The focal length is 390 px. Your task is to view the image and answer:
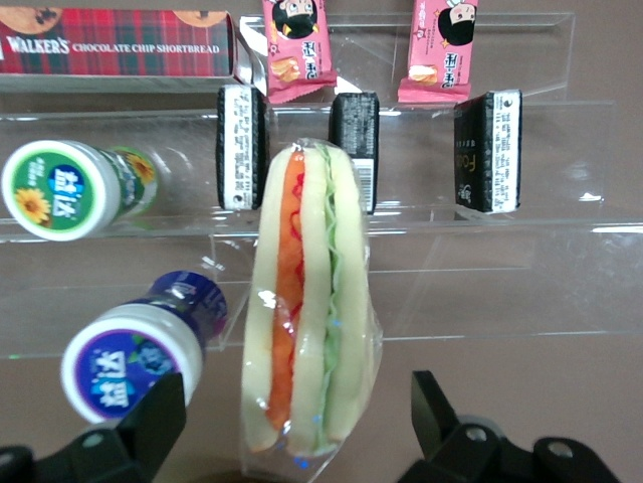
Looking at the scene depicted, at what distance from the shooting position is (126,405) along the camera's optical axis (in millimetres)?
164

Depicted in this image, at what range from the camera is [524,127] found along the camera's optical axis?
0.376 meters

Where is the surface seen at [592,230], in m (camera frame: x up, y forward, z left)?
(0.007, 0.248, -0.172)

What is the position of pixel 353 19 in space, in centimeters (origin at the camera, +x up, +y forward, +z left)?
(20.4, 35.3, -2.5)

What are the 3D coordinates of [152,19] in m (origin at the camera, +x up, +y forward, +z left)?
(0.142, 0.245, 0.111)

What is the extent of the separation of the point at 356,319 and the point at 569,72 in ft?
1.171

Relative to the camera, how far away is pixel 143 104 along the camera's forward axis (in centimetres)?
34.2

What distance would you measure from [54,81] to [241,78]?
0.412ft

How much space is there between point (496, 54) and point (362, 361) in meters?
0.337

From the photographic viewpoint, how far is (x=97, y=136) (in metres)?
0.354

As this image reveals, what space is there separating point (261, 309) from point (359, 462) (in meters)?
0.358

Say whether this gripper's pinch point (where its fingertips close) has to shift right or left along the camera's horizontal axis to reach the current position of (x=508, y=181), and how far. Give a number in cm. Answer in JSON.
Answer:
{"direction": "right", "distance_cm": 12.5}

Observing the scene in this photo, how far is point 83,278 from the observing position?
0.389m

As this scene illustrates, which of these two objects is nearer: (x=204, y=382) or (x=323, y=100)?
(x=323, y=100)

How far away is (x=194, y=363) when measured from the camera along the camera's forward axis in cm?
16.9

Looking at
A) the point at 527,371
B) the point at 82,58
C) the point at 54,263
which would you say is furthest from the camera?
the point at 527,371

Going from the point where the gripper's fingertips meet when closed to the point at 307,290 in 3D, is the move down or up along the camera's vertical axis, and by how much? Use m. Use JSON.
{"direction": "up", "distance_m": 0.032}

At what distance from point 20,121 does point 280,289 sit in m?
0.337

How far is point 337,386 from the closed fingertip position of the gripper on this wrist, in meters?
0.015

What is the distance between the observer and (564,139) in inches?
14.93

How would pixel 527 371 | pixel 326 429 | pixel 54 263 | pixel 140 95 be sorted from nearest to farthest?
pixel 326 429
pixel 140 95
pixel 54 263
pixel 527 371

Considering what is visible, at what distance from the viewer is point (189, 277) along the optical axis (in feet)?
0.750

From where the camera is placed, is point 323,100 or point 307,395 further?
point 323,100

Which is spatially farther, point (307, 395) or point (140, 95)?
point (140, 95)

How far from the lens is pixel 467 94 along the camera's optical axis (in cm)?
31.2

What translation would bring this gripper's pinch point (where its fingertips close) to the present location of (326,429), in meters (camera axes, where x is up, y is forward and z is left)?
(-0.019, -0.005, -0.010)

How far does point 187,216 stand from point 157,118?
93mm
